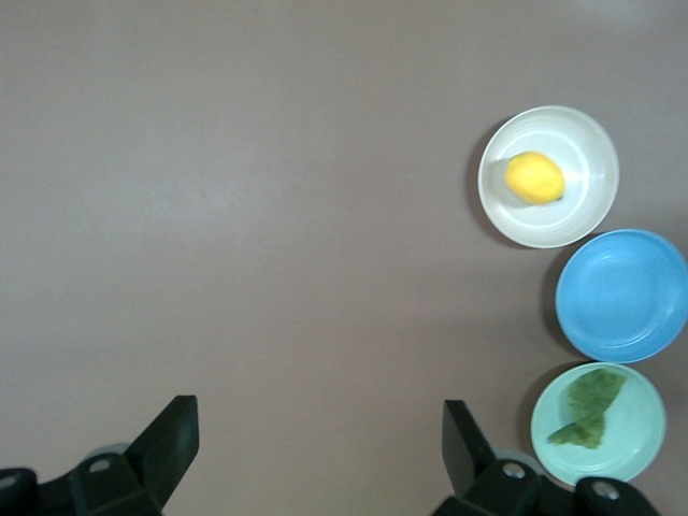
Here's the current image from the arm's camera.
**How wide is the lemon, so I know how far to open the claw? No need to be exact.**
0.08m.

